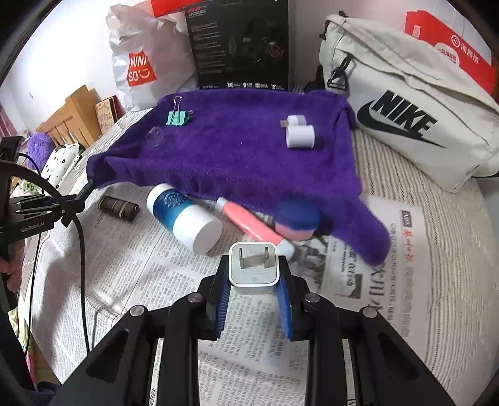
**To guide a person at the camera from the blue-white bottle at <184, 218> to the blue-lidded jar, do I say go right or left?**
right

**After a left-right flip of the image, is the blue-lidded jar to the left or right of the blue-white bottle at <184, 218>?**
left

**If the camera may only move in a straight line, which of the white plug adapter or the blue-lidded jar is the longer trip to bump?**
the blue-lidded jar

